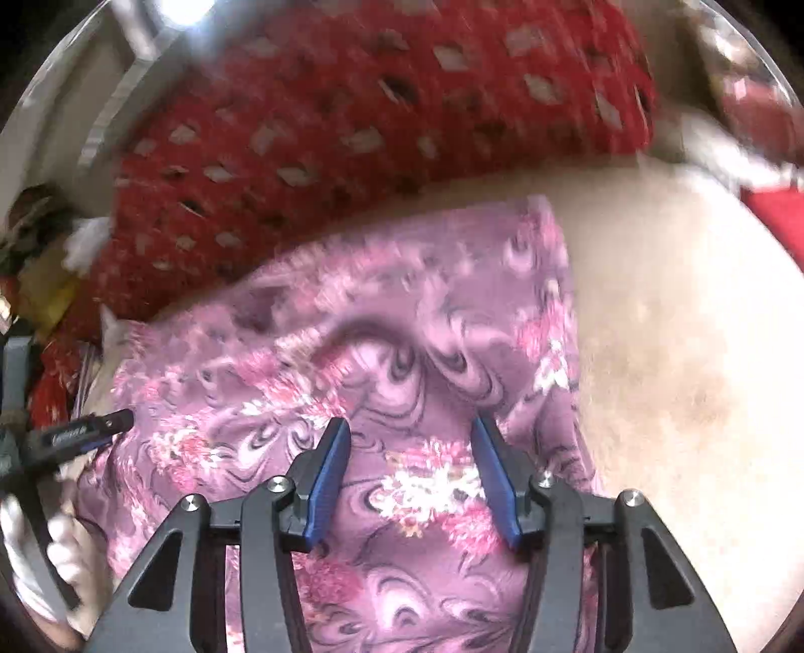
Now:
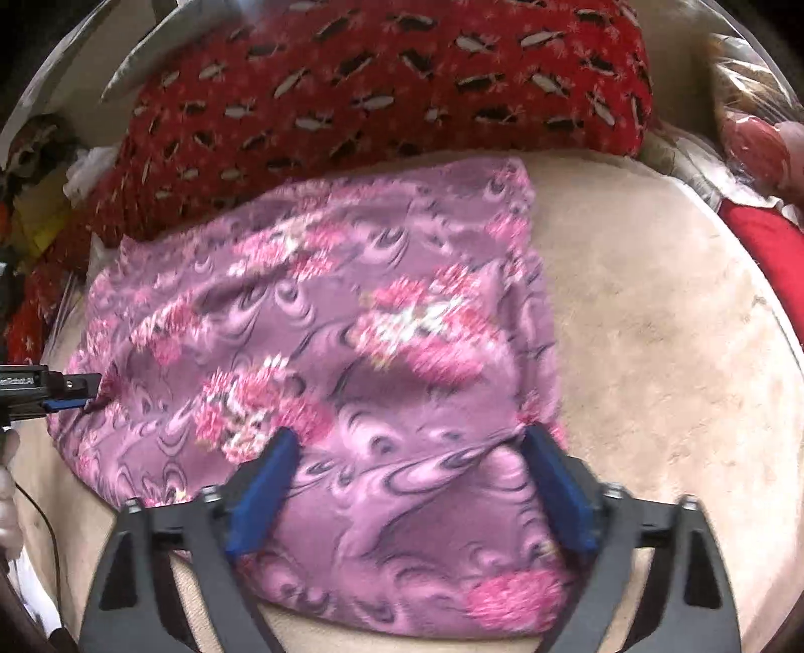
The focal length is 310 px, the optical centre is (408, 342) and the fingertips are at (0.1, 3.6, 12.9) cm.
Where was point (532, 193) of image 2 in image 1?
[563, 252]
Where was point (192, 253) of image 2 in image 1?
[197, 345]
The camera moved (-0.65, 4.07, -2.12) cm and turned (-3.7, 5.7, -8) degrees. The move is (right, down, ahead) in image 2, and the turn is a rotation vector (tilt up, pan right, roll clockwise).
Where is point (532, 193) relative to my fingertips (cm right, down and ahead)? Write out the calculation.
In image 1: (563, 252)
Lens distortion: too large to triangulate
Estimated depth: about 17.0 cm
Right of the camera: about 8.0 cm
Down from the camera: about -9.5 cm
Offset = (right, down, depth) - fingertips = (8.0, -9.5, 17.0) - (0.1, 3.6, 12.9) = (7.9, -13.1, 4.1) cm
Between the fingers? no
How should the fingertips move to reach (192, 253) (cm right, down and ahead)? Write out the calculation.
In image 1: (197, 345)
Lens distortion: too large to triangulate
Estimated depth: about 21.2 cm
Right of the camera: about -18.7 cm
Down from the camera: about -7.7 cm
Offset = (right, down, depth) - fingertips = (-18.7, -7.7, 21.2) - (0.1, 3.6, 12.9) = (-18.8, -11.3, 8.3) cm
Between the fingers? no
